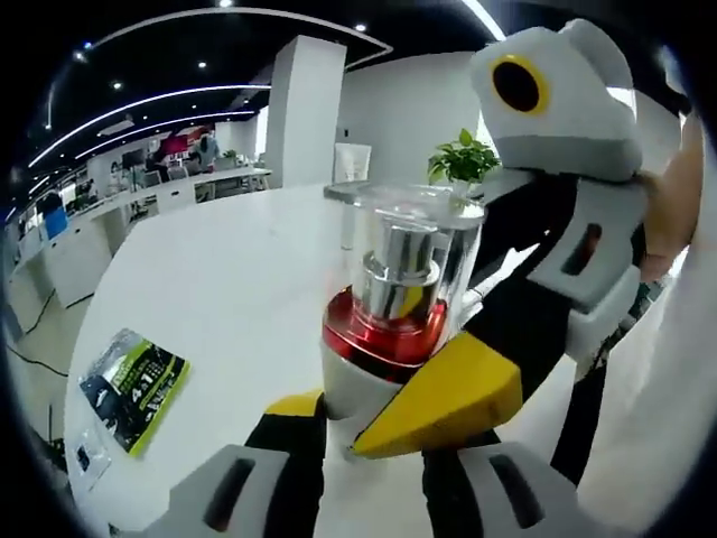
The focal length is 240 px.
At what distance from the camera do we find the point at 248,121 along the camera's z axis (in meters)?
4.679

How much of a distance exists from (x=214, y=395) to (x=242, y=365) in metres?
0.041

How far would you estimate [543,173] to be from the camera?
0.252 feet

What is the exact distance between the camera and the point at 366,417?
0.073m

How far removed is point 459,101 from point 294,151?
1.962 meters

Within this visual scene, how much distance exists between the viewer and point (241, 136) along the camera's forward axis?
4846 mm

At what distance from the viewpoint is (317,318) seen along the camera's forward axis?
25.6cm

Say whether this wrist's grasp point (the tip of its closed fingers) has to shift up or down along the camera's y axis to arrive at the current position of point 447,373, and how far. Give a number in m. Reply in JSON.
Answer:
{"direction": "up", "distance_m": 0.029}

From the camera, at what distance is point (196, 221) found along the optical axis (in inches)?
21.20

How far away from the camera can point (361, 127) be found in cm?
289.0

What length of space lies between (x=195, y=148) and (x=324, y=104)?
247.1 cm

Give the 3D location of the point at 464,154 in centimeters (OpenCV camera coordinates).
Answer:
(42.8, -58.2, 88.4)

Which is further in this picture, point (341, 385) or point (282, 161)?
point (282, 161)

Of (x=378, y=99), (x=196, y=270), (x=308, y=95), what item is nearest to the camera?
(x=196, y=270)

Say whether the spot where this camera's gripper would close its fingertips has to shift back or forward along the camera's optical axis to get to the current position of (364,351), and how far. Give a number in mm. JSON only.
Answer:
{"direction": "back", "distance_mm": 63}

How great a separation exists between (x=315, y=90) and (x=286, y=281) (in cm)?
279.8

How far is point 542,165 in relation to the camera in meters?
0.074

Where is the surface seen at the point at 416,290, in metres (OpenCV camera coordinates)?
(0.012, 0.002, 0.058)

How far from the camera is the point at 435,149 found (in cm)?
234.9

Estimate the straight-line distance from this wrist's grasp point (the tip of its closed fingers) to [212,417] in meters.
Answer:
0.133

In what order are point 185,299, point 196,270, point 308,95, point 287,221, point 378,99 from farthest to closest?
point 378,99 → point 308,95 → point 287,221 → point 196,270 → point 185,299

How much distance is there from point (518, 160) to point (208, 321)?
0.310 m

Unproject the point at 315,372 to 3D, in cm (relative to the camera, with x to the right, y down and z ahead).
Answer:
(-4.7, 7.8, 19.4)

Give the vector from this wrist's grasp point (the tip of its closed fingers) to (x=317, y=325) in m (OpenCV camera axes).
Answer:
(-0.052, -0.006, 0.122)

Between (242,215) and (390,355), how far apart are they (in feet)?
2.181

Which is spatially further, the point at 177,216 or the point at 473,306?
the point at 177,216
